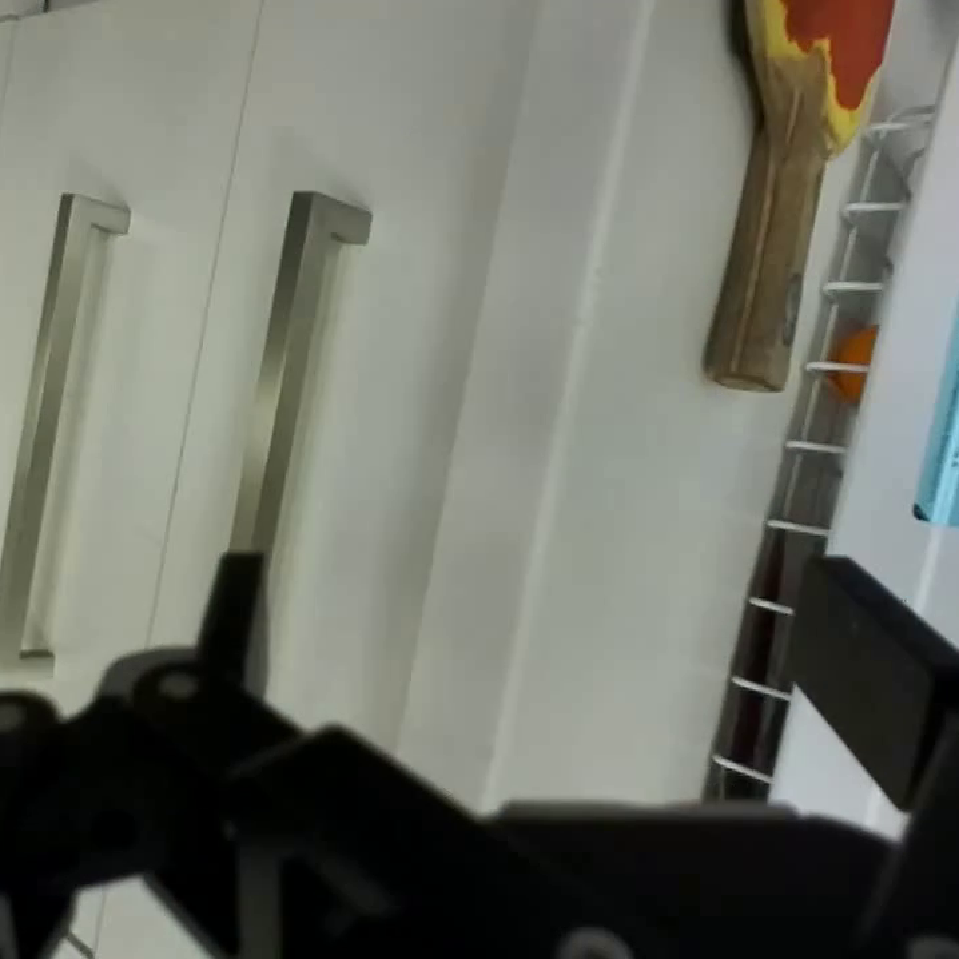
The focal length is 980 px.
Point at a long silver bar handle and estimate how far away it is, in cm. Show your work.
Position in the image: (90, 215)
Edges: (15, 671), (97, 200)
Size in pixels = sqrt((97 - 15)^2 + (671 - 200)^2) = 478 px
Real size ≈ 24.0 cm
Depth = focal length * real size / size in pixels = 980 * 24.0 / 478 = 49.2 cm
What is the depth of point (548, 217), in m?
0.301
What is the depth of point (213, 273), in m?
0.447
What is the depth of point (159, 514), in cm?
45.7
